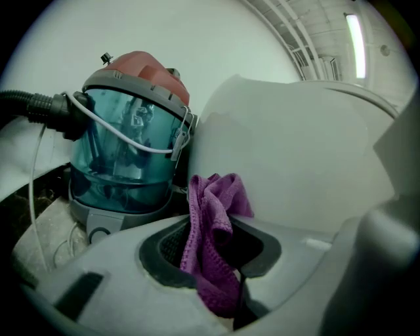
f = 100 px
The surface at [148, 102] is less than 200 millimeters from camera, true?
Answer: Yes
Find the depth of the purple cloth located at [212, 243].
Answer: 79 millimeters
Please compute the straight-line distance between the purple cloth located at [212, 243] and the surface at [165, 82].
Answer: 286 millimeters
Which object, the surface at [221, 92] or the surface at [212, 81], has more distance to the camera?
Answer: The surface at [212, 81]
